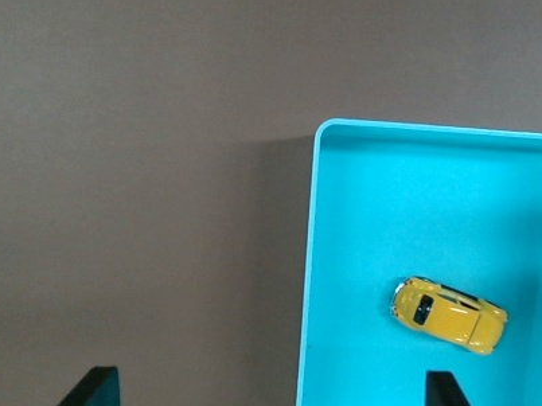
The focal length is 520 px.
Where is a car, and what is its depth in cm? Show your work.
Position in the image: (449, 315)
Opposite edges: (395, 294), (500, 334)
Size in pixels = √((500 − 395)² + (334 − 294)²) = 112 px
Actual size ≈ 10.2 cm
Distance from the camera = focal length × actual size ÷ size in pixels = 520 × 10.2 ÷ 112 = 47.4 cm
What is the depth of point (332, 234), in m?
0.482
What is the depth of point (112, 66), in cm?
45.3
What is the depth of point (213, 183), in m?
0.470
